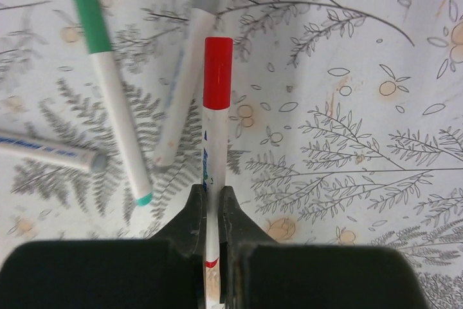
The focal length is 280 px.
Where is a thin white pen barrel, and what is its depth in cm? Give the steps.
Pixel: (104, 64)
Edge pixels: (100, 53), (145, 196)
Size in pixels = sqrt((145 - 100)^2 + (196 - 53)^2) = 150 px
Physical size ≈ 8.6 cm
Distance = focal length * physical size / size in pixels = 280 * 8.6 / 150 = 16.1 cm
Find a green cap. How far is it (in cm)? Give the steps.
Pixel: (89, 17)
Edge pixels: (83, 28), (103, 22)
Size in pixels = sqrt((103 - 83)^2 + (28 - 22)^2) = 21 px
Physical size ≈ 1.1 cm
Distance = focal length * physical size / size in pixels = 280 * 1.1 / 21 = 14.7 cm
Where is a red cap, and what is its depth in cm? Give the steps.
Pixel: (218, 51)
Edge pixels: (216, 109), (219, 37)
Size in pixels = sqrt((219 - 216)^2 + (109 - 37)^2) = 72 px
Physical size ≈ 3.0 cm
Distance = focal length * physical size / size in pixels = 280 * 3.0 / 72 = 11.7 cm
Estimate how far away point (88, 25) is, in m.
0.143
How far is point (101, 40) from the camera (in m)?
0.146
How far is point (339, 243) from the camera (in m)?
0.192
